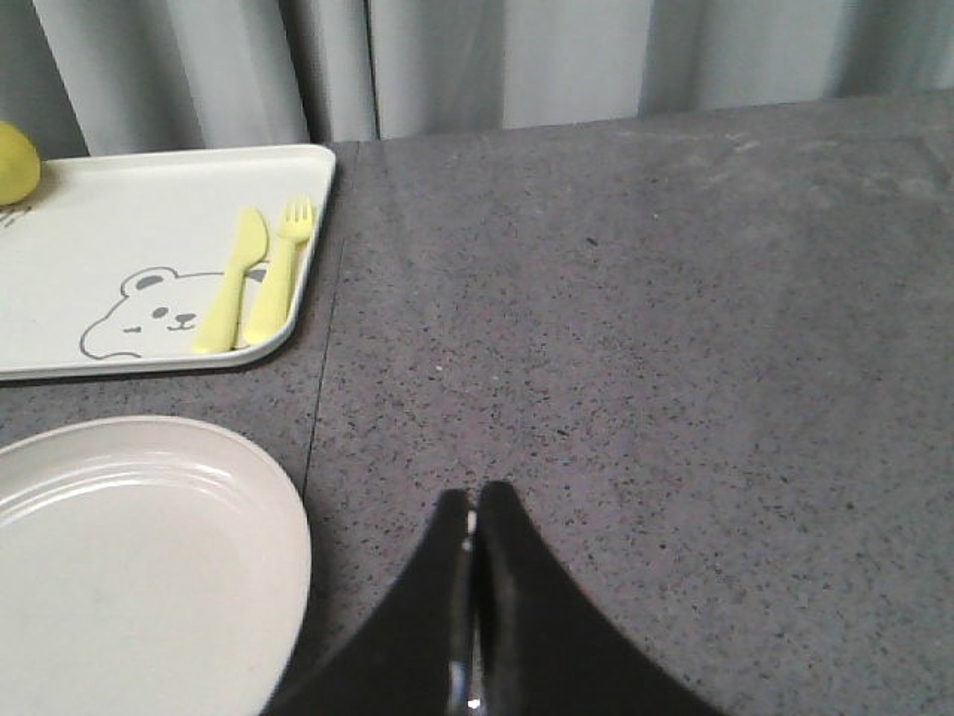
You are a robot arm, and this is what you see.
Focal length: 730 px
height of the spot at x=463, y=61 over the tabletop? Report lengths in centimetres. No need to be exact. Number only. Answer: 5
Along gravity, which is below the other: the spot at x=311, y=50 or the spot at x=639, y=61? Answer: spot at x=639, y=61
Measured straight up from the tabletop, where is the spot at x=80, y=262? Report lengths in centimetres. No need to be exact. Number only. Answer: 0
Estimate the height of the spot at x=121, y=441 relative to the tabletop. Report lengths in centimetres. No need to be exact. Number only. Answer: 2
